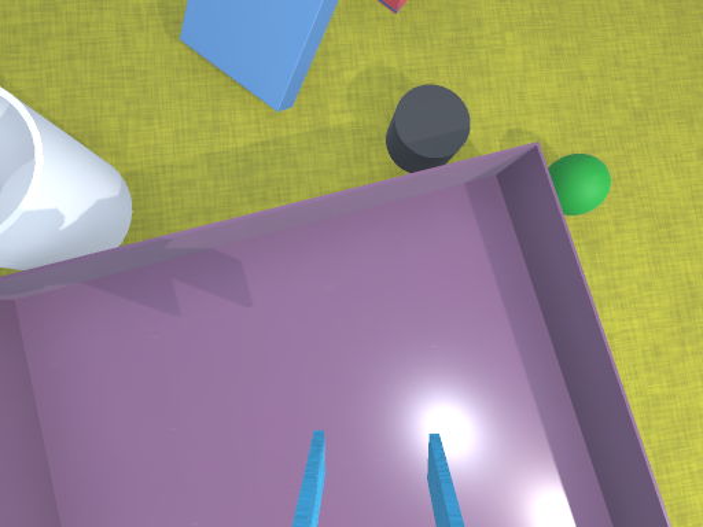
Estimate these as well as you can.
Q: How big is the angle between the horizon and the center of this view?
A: 81°.
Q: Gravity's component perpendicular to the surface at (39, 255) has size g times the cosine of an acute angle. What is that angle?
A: 90°.
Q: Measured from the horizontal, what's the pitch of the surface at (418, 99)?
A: 0°.
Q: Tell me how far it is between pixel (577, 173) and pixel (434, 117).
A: 3.7 inches.
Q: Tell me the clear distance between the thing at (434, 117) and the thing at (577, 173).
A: 2.3 inches.
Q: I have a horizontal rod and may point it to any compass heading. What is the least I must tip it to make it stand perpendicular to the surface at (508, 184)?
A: 0°.
